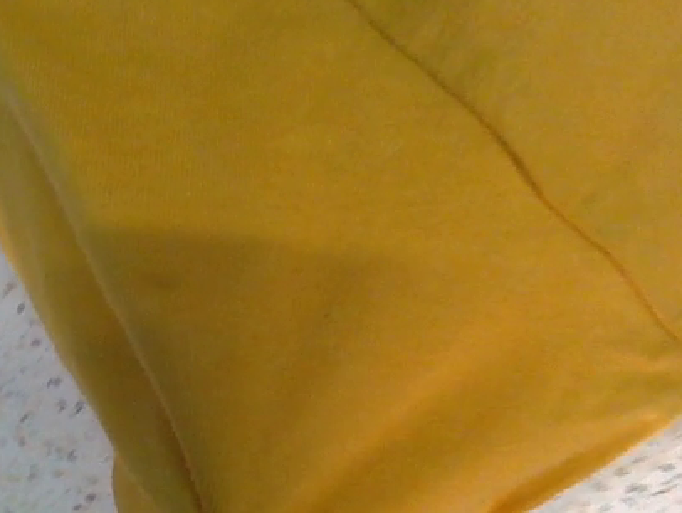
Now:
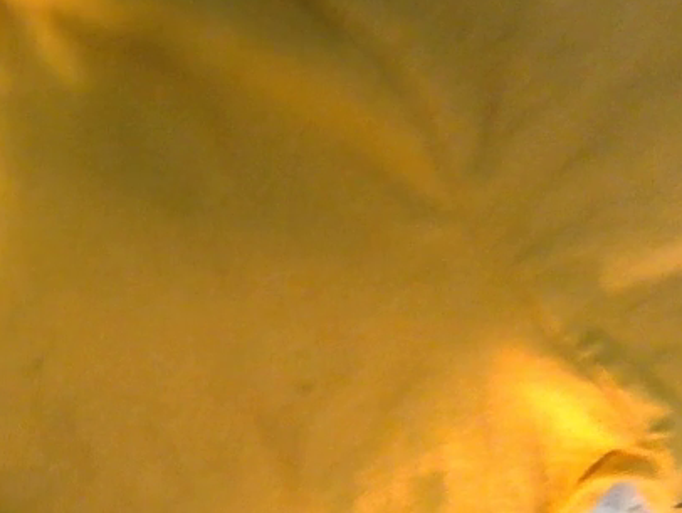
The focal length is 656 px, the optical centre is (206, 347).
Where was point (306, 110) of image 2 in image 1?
out of view
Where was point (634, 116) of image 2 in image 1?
out of view
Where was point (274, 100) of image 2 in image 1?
out of view
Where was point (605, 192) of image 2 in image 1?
out of view
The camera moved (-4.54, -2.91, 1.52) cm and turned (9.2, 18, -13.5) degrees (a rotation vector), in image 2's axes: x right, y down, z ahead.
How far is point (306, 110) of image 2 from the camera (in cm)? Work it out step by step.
Match in image 1: out of view, so can't triangulate
Estimated depth ≈ 13.1 cm
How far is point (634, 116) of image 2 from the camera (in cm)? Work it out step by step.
Match in image 1: out of view, so can't triangulate
Estimated depth ≈ 14.1 cm
